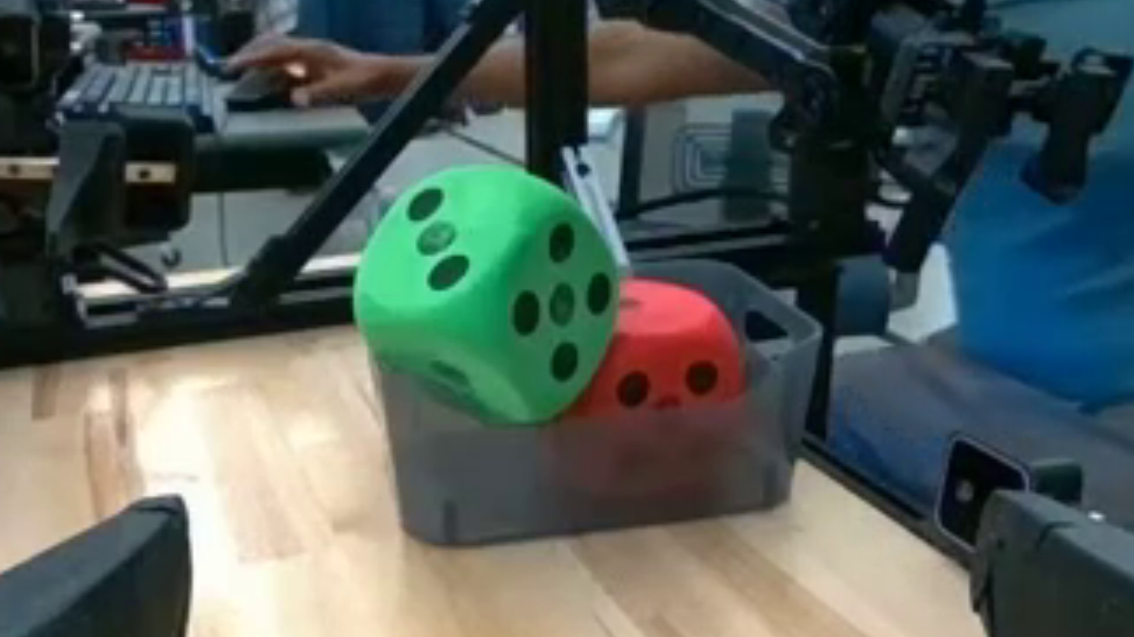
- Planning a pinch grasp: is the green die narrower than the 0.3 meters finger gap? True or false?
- true
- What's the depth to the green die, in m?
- about 0.419 meters
